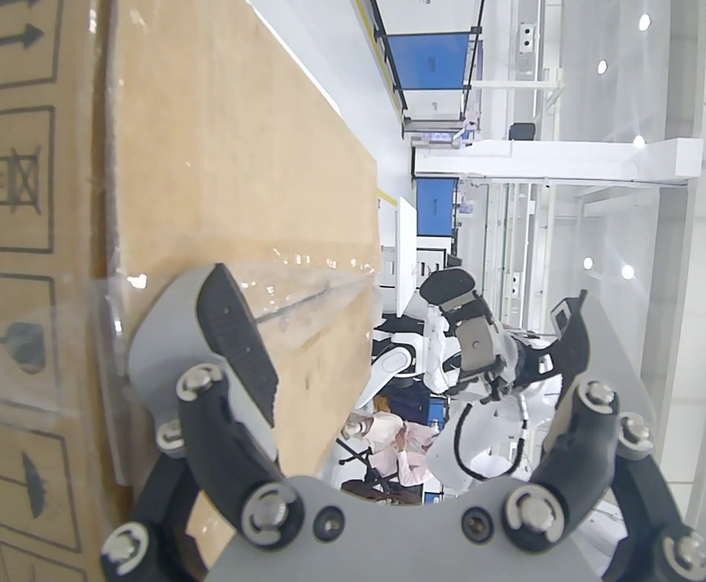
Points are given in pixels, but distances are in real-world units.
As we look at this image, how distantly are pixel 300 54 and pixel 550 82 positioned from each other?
16.773ft

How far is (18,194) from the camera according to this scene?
8.6cm

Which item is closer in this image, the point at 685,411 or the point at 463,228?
the point at 685,411

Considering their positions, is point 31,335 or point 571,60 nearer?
point 31,335

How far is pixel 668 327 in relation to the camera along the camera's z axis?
4181 mm

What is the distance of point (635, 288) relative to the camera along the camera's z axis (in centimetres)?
471.3

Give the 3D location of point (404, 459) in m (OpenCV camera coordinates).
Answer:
(0.371, 1.205, 2.514)

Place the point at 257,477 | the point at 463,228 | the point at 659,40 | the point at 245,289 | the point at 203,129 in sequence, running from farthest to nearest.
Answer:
the point at 463,228, the point at 659,40, the point at 245,289, the point at 203,129, the point at 257,477

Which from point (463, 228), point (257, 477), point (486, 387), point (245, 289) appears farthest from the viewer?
point (463, 228)

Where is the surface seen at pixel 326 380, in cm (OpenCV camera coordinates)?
(-1.7, 6.0, 24.4)

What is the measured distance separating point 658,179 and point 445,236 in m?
3.581

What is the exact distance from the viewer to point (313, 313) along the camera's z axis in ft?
0.695

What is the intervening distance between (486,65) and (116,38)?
6590 mm

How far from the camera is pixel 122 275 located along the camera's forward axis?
88 mm

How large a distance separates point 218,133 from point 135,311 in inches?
2.38

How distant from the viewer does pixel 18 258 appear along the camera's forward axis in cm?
8.7

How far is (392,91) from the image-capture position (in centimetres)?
471.1

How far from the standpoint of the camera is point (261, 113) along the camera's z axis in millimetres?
138

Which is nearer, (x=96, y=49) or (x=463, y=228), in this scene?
(x=96, y=49)

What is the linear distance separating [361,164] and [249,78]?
175 millimetres

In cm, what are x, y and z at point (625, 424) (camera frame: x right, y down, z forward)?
(6.1, 3.1, 7.1)

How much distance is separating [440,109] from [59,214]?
6068mm

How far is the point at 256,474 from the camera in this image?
7.3 centimetres
